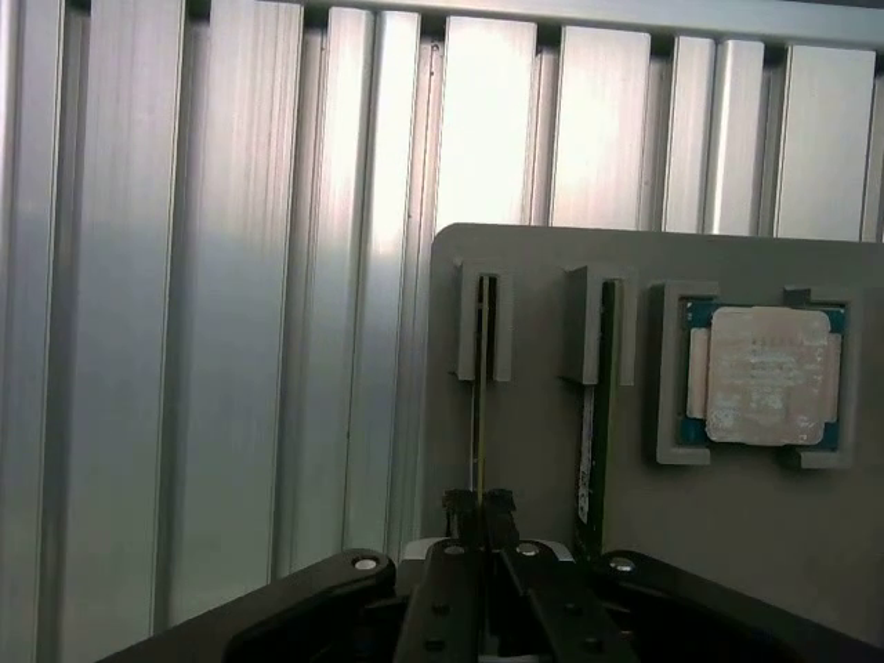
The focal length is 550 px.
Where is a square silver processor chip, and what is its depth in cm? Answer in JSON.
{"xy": [765, 387], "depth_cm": 17.0}
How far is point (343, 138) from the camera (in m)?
0.185
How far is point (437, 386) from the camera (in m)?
0.181
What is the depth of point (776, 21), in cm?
18.7
